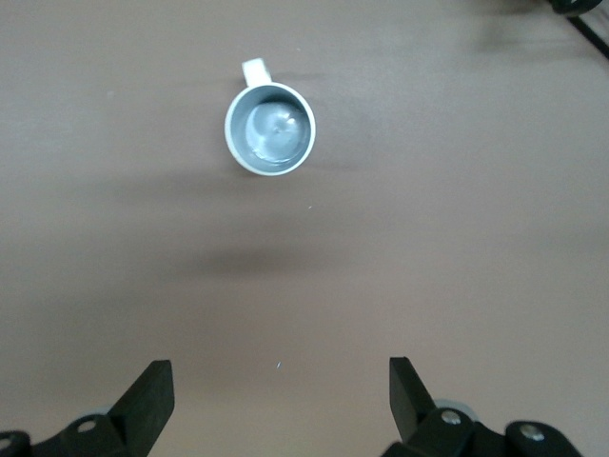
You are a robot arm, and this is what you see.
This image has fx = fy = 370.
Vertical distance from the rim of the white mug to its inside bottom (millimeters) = 93
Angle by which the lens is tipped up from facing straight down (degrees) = 15
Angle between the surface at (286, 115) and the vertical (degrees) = 90
